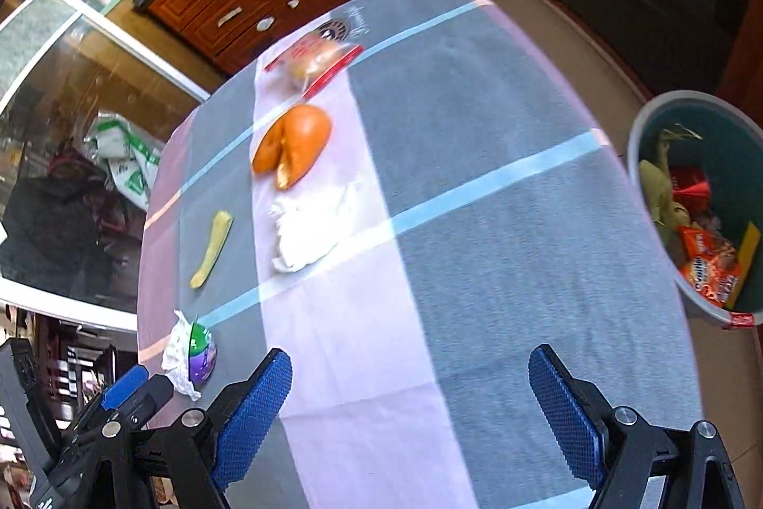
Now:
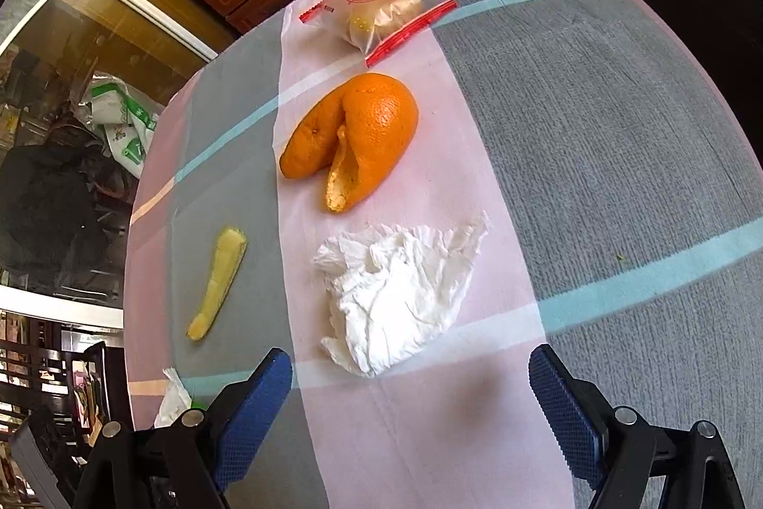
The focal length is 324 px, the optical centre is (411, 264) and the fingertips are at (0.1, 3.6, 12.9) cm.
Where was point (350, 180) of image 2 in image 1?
[289, 169]
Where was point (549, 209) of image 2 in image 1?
[398, 166]
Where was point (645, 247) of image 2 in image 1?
[462, 174]
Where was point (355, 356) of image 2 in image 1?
[288, 261]
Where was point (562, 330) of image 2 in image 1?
[405, 232]
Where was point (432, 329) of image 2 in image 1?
[330, 242]
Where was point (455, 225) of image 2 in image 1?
[346, 184]
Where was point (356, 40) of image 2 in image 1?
[298, 83]
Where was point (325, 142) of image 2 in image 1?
[276, 149]
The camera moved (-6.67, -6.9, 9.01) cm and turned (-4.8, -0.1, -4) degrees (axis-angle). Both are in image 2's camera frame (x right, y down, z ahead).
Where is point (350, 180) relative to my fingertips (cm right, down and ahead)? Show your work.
In image 1: (289, 169)
Lens distortion: too large to triangulate
Depth ≈ 16.3 cm
Right of the camera ≈ -3.2 cm
Down from the camera ≈ -4.4 cm
Offset = (right, down, depth) − fingertips = (-3.2, -4.4, 16.3) − (0.1, 3.6, 12.9) = (-3.3, -8.0, 3.4) cm
Between the fingers? no
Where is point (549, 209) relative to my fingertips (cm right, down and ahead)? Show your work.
In image 1: (398, 166)
Lens distortion: small
Corrected for the turn = (398, 166) rotated by (4.8, 0.1, 4) degrees = (406, 135)
Parallax in x = 406 − 549 = -143 px
Pixels from centre = 406 − 411 = -5 px
Depth = (focal length × move right − pixels from centre × move ahead) / parallax = (324 × (-6.67) − (-5) × 9.01) / (-143) = (-2161.08 − (-45.05)) / (-143) = -2116.03 / (-143) = 14.8 cm
Right of the camera ≈ 6.8 cm
Down from the camera ≈ -2.7 cm
Offset = (right, down, depth) − fingertips = (6.8, -2.7, 14.8) − (0.1, 3.6, 12.9) = (6.7, -6.3, 1.9) cm
Between the fingers? no
